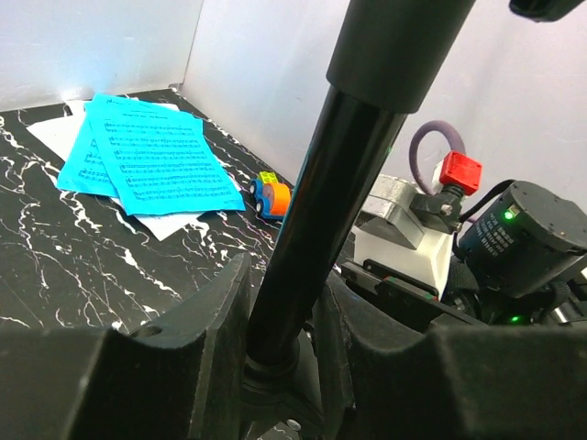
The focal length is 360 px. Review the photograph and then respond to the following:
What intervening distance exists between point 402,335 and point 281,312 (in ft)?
0.156

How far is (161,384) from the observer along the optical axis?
0.047 m

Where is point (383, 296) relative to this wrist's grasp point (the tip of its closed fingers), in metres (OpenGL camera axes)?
(0.056, -0.023, -0.052)

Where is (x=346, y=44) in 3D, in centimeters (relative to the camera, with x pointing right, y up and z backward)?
(1.3, 3.8, -7.6)

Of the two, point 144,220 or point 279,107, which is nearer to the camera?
point 144,220

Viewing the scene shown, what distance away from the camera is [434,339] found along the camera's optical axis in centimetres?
3.4

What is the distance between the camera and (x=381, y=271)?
8.38 inches

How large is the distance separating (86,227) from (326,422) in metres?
0.491

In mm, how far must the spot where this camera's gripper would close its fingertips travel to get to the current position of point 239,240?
447

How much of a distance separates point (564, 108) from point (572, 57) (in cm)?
6.6

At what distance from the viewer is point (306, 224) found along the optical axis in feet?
0.317

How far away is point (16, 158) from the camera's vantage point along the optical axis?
1.703 ft

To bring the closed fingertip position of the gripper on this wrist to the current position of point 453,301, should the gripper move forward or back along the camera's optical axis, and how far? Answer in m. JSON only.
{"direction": "forward", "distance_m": 0.076}

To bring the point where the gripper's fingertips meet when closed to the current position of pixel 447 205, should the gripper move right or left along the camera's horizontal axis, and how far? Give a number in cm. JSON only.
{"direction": "right", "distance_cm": 7.7}

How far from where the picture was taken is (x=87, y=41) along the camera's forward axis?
2.033 ft

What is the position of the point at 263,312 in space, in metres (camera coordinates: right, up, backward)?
(-0.007, -0.029, -0.115)

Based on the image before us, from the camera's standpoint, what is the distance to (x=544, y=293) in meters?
0.246

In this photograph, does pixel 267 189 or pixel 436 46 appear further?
pixel 267 189

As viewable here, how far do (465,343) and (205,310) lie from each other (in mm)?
68

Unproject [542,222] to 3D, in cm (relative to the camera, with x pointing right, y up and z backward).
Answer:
(14.3, 0.0, -19.9)

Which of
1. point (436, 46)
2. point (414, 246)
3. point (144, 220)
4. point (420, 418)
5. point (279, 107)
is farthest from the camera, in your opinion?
point (279, 107)

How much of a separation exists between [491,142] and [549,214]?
1.354 feet

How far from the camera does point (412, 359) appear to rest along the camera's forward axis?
0.038m

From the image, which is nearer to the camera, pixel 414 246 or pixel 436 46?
pixel 436 46

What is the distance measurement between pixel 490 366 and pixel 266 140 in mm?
789

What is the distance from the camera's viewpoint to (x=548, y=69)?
1.622 ft

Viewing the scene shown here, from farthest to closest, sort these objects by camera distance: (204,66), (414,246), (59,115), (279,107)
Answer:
(204,66) > (279,107) > (59,115) > (414,246)
